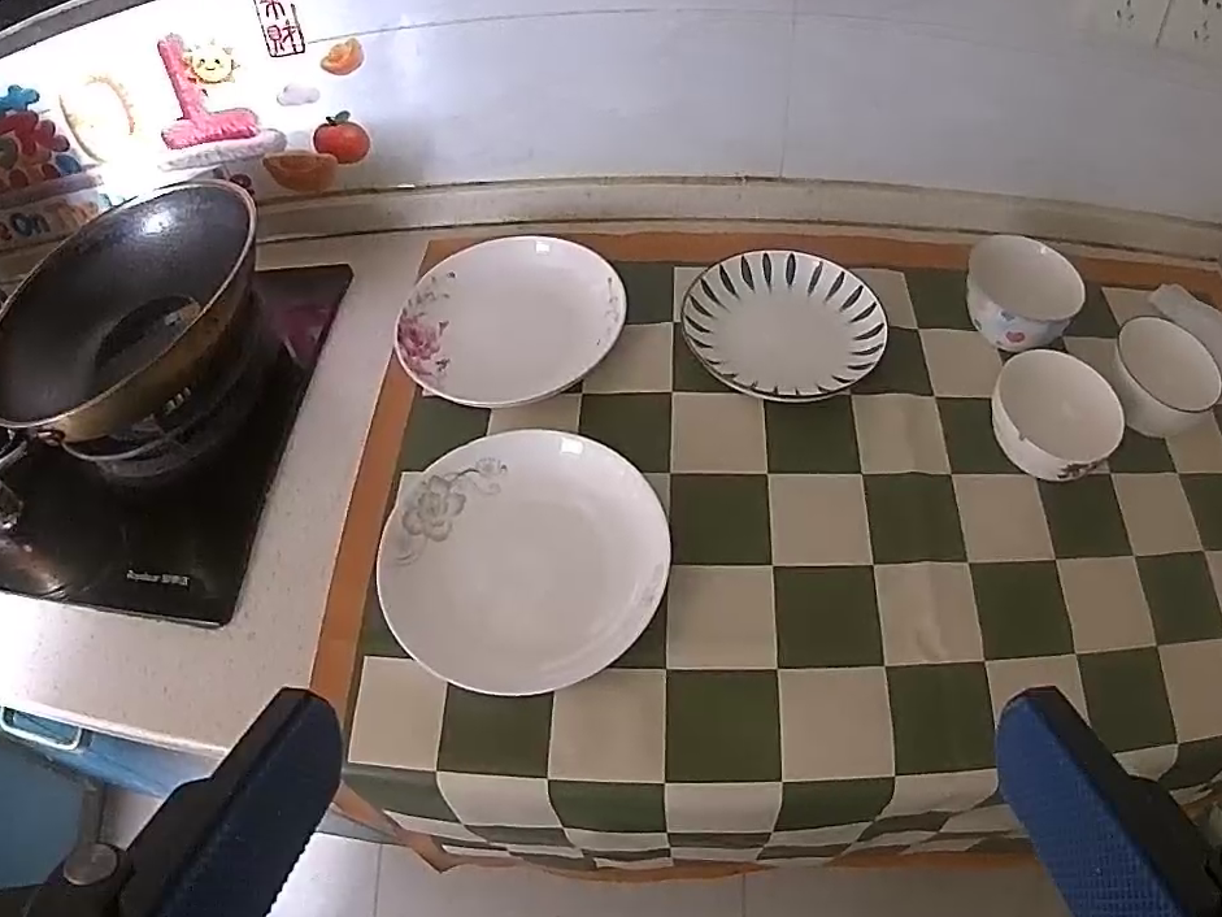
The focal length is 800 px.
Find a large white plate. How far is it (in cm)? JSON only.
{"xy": [522, 561], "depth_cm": 56.9}
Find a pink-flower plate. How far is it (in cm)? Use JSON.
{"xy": [509, 318], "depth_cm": 71.2}
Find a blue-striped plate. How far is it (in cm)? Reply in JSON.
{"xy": [782, 325], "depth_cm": 70.0}
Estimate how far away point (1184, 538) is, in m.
0.565
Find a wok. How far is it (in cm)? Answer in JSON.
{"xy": [120, 331], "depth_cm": 64.8}
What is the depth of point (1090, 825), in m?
0.081
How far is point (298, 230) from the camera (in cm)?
79.2
